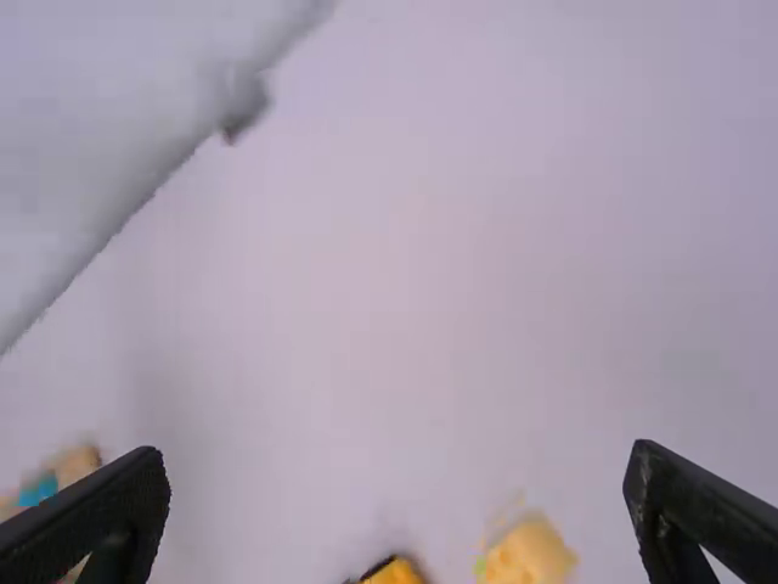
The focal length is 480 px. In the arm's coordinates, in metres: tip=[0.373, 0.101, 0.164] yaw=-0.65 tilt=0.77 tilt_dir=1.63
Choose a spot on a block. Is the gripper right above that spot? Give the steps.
Block: pixel (530, 555)
Going straight down, the gripper lands at: (591, 391)
Gap right in the image ≈ -0.039 m
Gap up in the image ≈ -0.095 m
Image right, in the arm's axes = (cos(yaw), sin(yaw)) = (cos(-0.65), sin(-0.65)) = (0.796, -0.605)
Image up, in the arm's axes = (-sin(yaw), cos(yaw)) = (0.605, 0.796)
Move = gap right · image right + gap up · image up = -0.039 · (0.796, -0.605) + (-0.095) · (0.605, 0.796) = (-0.089, -0.052) m
Target = tip + move = (0.373, 0.101) + (-0.089, -0.052) = (0.284, 0.049) m
Length of the move = √((-0.089)² + (-0.052)²) = 0.103 m
Lined up (within 0.02 m)? 0.103 ≥ 0.02, so no
